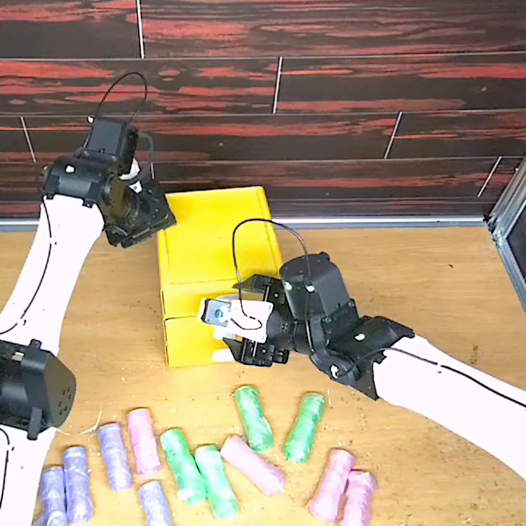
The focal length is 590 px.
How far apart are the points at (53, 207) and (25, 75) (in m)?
0.442
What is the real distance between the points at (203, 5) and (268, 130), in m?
0.252
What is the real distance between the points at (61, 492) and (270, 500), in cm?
30.8
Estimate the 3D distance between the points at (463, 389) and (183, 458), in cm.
47.2
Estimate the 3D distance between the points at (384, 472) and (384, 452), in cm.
3.5
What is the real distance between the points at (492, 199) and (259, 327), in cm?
78.1
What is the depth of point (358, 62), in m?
0.969
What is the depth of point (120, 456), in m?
0.895
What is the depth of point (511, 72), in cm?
98.5
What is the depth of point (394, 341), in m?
0.616
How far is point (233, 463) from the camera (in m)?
0.889
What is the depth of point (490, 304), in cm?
111.7
